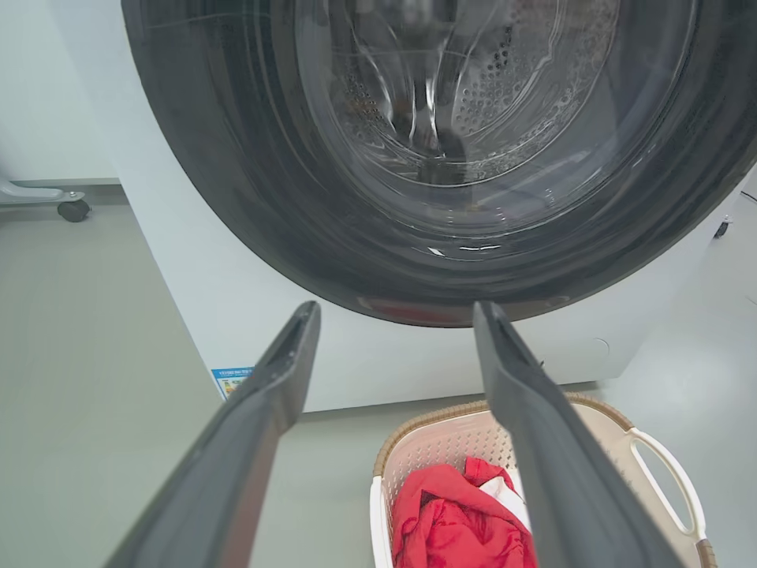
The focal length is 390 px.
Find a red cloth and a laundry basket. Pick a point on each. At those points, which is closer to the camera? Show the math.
Red cloth: at (458, 531), depth ≈ 35.3 cm
Laundry basket: at (458, 432), depth ≈ 45.1 cm
Depths: 35.3 < 45.1
Closer to the camera: red cloth
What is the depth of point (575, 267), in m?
0.386
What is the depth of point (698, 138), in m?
0.322
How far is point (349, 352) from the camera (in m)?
0.488
